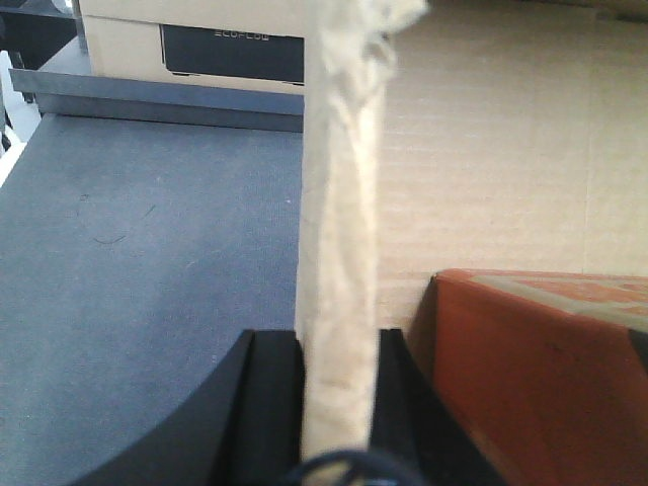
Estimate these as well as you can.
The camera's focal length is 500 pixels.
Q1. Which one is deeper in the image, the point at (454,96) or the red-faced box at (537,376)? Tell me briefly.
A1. The farther one is the point at (454,96).

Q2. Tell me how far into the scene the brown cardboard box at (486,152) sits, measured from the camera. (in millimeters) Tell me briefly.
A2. Somewhere near 255mm.

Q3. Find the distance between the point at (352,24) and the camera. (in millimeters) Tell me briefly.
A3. Estimated at 74mm.

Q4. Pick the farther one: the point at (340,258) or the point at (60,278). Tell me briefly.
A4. The point at (60,278) sits farther back.

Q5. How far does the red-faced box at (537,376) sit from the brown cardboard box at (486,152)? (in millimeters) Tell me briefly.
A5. Close to 138mm.

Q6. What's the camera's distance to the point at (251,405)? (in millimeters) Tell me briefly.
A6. It's about 84mm away.

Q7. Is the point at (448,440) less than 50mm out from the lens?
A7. no

